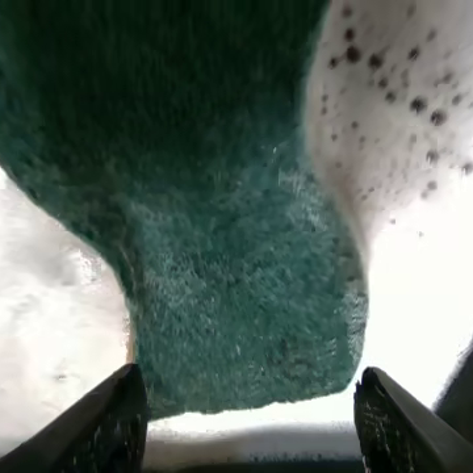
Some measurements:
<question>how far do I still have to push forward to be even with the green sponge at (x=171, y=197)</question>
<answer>Close to 1.9 centimeters.</answer>
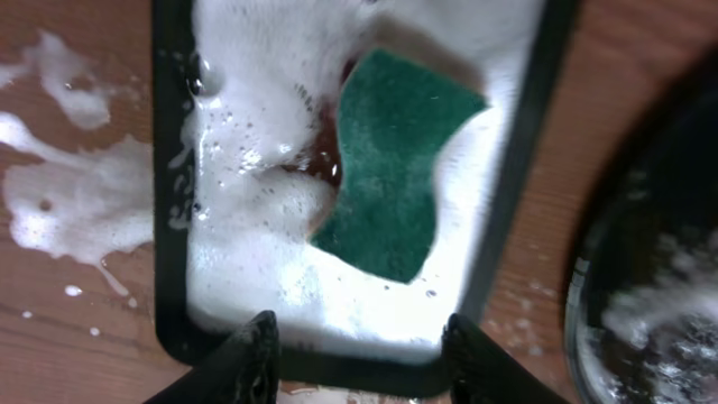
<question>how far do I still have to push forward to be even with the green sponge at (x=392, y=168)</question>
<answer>Close to 11.0 centimeters.</answer>
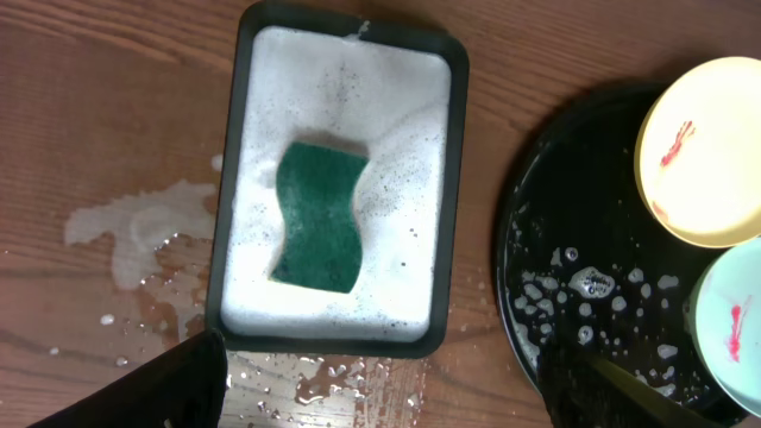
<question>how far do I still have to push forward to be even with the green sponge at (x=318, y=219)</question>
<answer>Close to 20.3 centimeters.</answer>
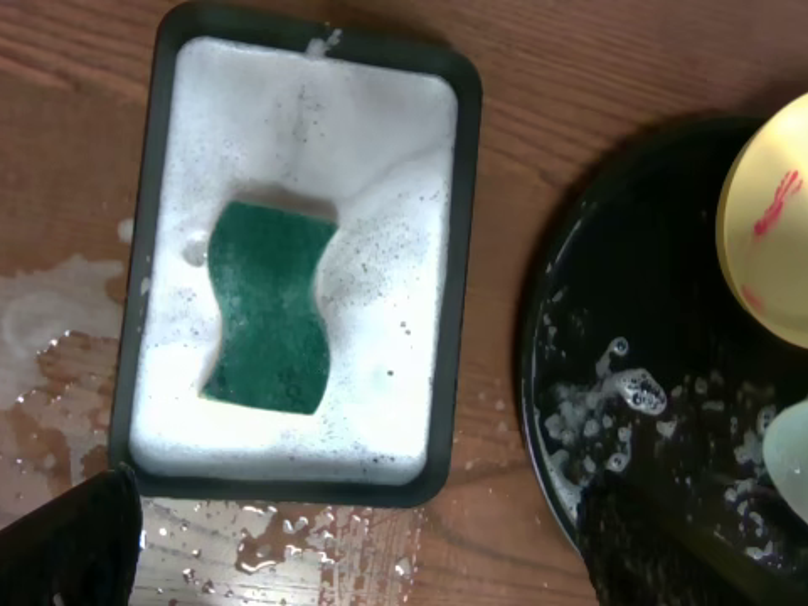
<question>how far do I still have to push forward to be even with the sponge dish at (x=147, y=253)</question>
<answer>Close to 22.1 centimeters.</answer>
